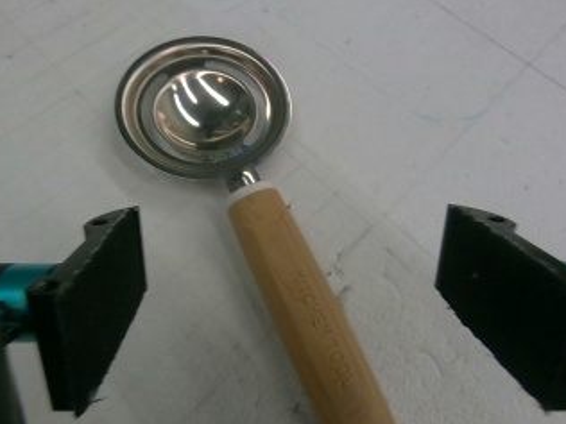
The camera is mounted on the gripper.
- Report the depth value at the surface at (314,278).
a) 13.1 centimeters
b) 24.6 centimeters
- a) 13.1 centimeters
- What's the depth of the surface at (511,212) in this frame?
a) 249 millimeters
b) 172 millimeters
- b) 172 millimeters
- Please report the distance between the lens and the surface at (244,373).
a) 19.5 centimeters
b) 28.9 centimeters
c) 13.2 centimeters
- c) 13.2 centimeters
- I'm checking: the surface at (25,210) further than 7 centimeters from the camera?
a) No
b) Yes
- b) Yes
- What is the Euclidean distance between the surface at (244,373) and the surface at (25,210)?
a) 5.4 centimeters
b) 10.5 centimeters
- b) 10.5 centimeters
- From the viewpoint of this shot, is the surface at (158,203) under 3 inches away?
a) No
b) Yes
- a) No
